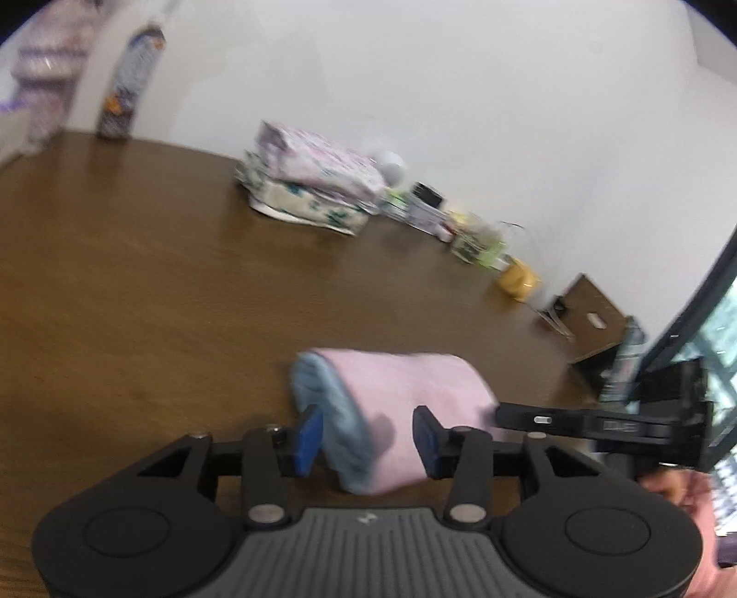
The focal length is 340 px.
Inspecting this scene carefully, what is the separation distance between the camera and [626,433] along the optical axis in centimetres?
17.7

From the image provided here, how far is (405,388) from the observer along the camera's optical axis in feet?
0.649

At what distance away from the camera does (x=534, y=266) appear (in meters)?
1.292

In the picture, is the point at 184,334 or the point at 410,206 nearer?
the point at 184,334

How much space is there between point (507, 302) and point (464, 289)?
18.3 centimetres

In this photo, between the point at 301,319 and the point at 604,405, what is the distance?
67.3 cm

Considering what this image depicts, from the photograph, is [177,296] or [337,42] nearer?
[177,296]

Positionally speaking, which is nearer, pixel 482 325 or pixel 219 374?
pixel 219 374

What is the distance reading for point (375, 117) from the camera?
60.8 cm

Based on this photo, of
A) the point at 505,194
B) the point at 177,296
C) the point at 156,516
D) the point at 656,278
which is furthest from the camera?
the point at 656,278

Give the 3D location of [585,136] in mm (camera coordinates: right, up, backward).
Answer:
(766, 693, -877)

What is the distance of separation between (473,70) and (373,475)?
83.9 cm

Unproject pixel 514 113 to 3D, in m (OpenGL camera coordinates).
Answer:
(0.393, 0.590, -0.722)

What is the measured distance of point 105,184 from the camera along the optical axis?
0.271 meters

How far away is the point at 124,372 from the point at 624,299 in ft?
5.564

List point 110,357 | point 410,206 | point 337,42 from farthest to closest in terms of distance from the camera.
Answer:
point 410,206 → point 337,42 → point 110,357

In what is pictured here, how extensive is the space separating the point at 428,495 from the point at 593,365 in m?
0.604

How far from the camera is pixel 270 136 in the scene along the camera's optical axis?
15.10 inches

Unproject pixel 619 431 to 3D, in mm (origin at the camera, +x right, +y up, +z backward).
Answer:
(171, -67, -179)

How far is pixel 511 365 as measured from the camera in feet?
1.532

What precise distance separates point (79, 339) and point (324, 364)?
15.4 cm

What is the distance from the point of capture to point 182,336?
20.3 cm

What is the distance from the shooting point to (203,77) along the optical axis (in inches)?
15.90
